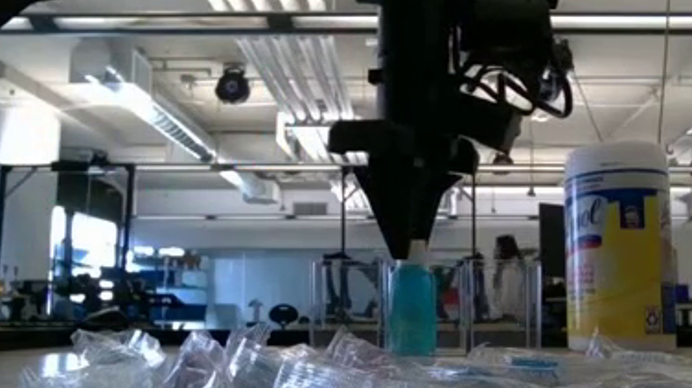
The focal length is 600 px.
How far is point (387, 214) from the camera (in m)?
0.459
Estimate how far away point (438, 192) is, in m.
0.501
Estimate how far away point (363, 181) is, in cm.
45.4
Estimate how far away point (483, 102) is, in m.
0.434
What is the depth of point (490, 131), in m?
0.434
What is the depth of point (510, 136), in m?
0.452
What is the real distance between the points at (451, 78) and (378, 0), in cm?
8.3
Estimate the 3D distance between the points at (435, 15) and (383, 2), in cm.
4.1
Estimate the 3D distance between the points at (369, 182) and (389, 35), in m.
0.112
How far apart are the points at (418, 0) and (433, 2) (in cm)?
1.2
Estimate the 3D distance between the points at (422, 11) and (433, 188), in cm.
13.8
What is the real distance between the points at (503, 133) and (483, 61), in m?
0.081
